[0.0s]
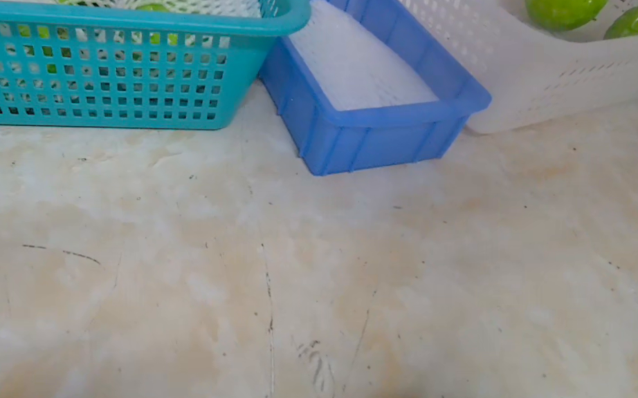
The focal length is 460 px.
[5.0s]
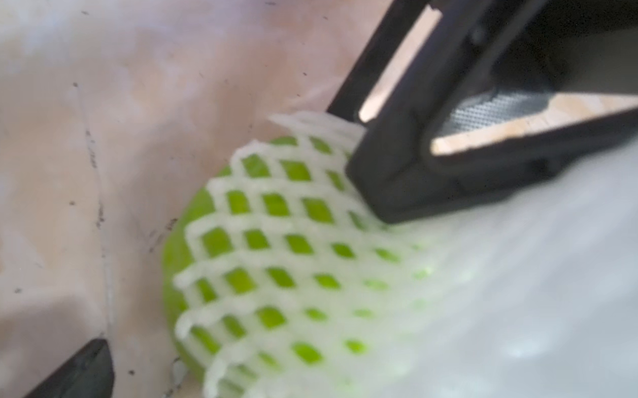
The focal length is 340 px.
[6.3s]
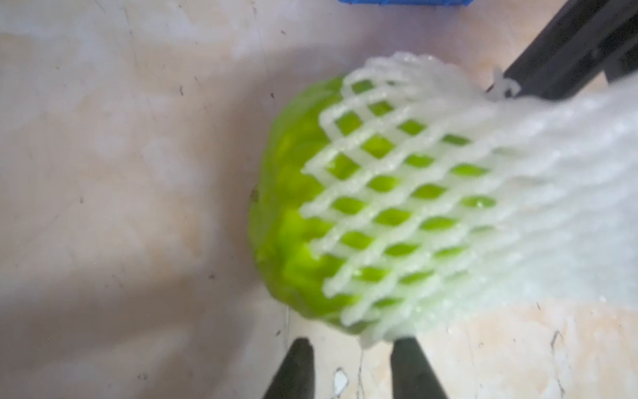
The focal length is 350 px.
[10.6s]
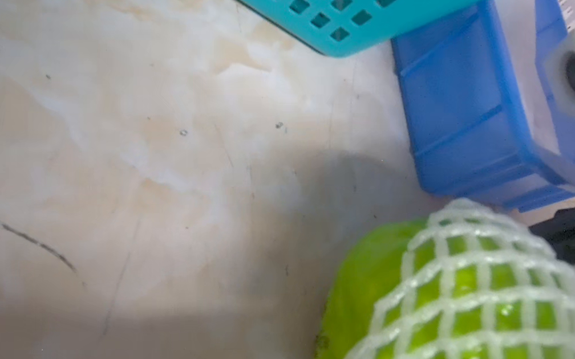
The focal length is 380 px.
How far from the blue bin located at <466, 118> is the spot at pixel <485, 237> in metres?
0.099 meters

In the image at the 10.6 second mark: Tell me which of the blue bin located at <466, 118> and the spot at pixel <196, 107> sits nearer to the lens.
the spot at pixel <196, 107>

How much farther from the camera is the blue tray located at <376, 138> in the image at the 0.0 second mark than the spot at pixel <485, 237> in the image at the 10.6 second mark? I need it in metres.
0.247 meters

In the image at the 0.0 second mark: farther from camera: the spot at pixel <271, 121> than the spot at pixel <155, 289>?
yes

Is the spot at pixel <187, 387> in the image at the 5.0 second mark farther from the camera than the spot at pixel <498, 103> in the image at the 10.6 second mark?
no

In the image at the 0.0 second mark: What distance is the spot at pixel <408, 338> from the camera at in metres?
0.288 meters

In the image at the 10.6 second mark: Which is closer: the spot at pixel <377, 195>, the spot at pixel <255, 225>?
the spot at pixel <255, 225>

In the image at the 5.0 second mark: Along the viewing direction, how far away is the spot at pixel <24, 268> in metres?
0.101 meters

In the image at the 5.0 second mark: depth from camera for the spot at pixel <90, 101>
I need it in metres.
0.123 meters

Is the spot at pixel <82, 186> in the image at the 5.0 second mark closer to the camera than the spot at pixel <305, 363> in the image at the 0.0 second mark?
yes

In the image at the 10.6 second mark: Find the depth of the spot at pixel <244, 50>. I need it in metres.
0.162 meters

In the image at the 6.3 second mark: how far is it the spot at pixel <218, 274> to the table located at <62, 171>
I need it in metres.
0.057 meters

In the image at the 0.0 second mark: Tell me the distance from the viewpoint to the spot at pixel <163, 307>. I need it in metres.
0.251 meters

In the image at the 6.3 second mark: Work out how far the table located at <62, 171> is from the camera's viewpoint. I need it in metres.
0.117 meters

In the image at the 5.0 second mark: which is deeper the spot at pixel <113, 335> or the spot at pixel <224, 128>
the spot at pixel <224, 128>

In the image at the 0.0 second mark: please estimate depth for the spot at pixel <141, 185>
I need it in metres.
0.299 meters

